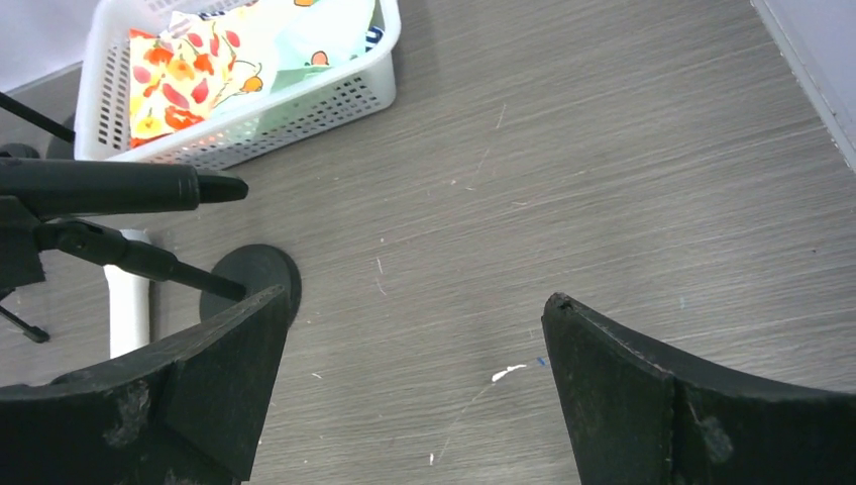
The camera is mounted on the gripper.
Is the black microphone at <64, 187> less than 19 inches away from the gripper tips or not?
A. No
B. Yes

B.

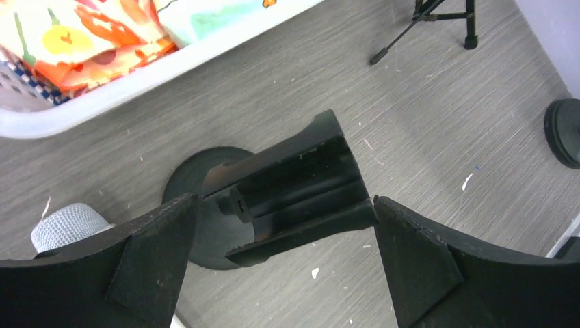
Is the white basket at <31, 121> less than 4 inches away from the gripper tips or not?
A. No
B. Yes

A.

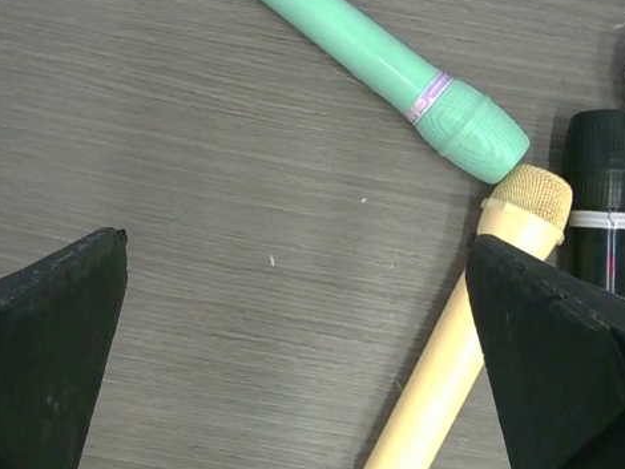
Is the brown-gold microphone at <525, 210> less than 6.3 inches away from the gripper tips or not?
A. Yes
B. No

B.

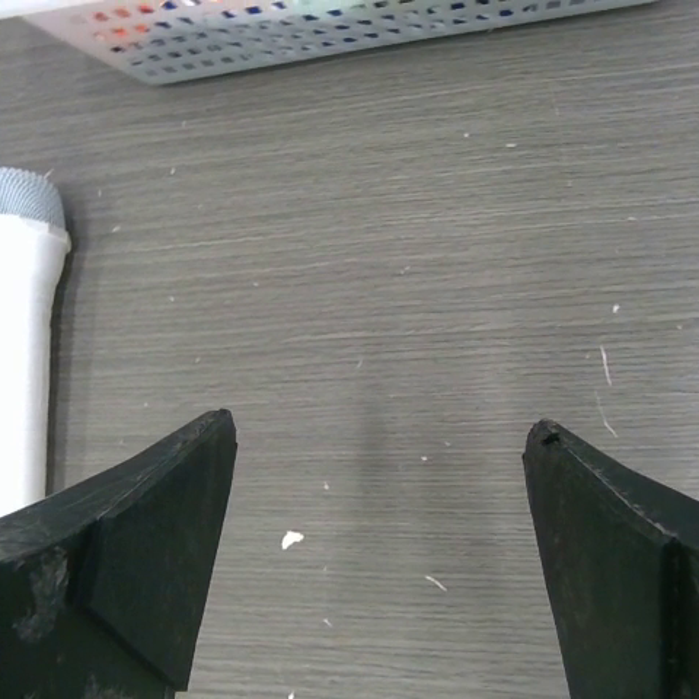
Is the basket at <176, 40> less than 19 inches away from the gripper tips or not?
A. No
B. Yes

B.

